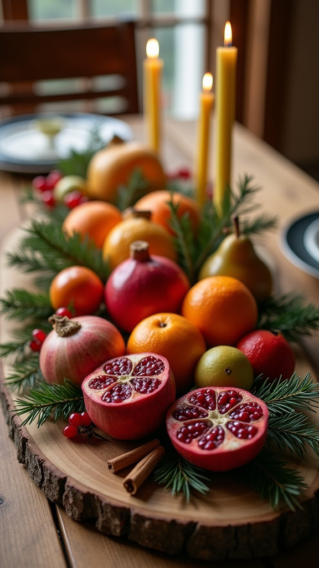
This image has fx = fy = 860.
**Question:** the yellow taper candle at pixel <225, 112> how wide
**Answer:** 2 centimetres.

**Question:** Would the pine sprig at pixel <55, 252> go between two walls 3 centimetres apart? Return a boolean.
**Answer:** False

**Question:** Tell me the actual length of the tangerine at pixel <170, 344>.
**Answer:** 7 centimetres.

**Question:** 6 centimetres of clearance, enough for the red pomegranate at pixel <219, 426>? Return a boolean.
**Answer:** False

